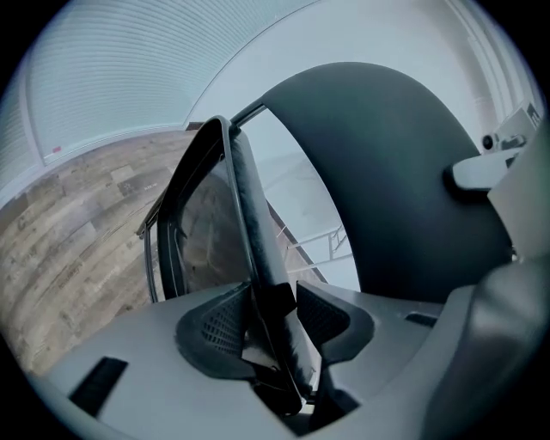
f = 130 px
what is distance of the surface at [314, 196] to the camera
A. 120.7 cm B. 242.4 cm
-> A
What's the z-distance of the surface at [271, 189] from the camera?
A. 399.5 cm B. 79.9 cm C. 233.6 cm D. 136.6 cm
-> D
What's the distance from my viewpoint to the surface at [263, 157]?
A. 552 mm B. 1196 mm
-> B
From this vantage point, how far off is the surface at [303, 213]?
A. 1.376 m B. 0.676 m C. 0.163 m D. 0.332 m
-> A
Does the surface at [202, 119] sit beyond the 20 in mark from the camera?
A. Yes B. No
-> A
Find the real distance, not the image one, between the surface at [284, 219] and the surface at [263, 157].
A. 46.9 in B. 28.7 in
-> B
